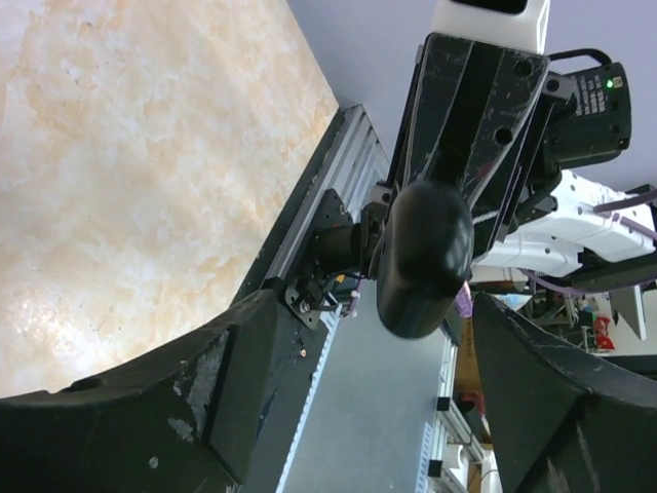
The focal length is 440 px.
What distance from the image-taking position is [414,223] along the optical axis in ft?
0.48

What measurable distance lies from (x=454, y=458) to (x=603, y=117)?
80.0 centimetres

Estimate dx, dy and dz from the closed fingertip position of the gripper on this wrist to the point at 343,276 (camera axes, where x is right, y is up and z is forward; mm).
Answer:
(8, -22, 467)

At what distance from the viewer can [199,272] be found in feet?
1.37

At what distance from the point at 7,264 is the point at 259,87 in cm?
33.3

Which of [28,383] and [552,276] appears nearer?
[28,383]

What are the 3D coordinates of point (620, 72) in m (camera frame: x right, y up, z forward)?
(0.180, 0.107, 0.255)

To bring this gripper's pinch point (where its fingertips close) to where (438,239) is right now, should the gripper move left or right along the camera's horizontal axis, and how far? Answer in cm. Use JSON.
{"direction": "right", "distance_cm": 2.2}

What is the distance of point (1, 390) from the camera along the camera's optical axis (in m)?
0.28

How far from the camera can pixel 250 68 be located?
20.67 inches

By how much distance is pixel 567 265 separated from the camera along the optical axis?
48.2 cm

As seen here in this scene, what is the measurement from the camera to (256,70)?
1.745ft

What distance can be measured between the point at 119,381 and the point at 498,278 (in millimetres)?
1143

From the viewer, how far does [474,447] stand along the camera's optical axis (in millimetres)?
949

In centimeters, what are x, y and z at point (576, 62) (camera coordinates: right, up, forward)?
(35.8, 26.6, 60.4)

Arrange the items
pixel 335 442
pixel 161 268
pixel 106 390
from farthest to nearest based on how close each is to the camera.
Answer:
pixel 335 442 > pixel 161 268 > pixel 106 390

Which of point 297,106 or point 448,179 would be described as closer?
point 448,179

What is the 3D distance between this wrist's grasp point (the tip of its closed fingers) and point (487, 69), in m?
0.13

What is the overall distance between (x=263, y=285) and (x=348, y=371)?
198mm

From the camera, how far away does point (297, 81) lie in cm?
60.6

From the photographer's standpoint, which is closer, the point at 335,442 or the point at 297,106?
the point at 335,442

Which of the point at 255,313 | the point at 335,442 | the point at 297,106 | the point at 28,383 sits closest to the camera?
the point at 255,313

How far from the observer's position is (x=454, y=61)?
0.20 metres

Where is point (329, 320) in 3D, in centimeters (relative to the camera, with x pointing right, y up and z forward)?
(0.2, -9.7, 58.0)

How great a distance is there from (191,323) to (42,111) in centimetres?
19.5

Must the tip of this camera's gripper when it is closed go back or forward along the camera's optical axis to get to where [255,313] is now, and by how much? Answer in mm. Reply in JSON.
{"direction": "back", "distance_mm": 26}

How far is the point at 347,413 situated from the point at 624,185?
628 mm
